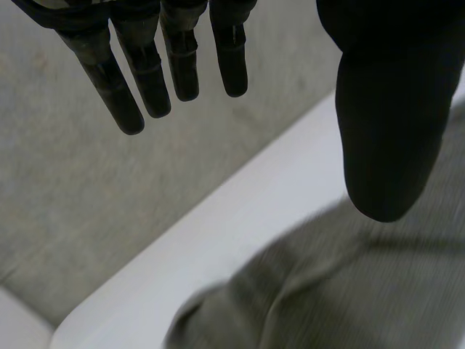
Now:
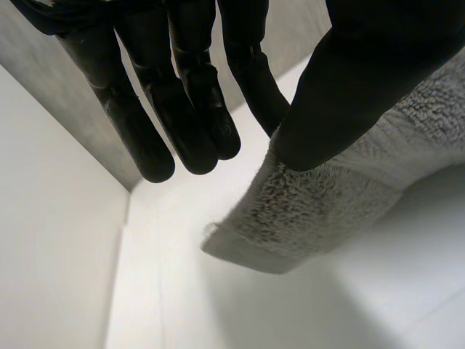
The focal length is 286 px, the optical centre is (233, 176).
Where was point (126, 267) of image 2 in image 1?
out of view
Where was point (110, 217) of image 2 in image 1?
out of view
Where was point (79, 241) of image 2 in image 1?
out of view
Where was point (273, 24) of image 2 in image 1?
[201, 146]
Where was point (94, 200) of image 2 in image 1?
out of view
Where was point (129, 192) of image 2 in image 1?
[54, 330]
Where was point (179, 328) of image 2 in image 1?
out of view
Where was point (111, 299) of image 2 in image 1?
out of view
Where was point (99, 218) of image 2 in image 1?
out of view
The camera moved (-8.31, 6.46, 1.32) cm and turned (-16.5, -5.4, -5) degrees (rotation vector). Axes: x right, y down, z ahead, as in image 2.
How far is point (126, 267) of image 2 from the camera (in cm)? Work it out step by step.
Match in image 1: out of view, so can't triangulate
Estimated depth: about 39.4 cm
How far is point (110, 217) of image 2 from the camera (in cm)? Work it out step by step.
Match in image 1: out of view, so can't triangulate
Estimated depth: about 49.6 cm
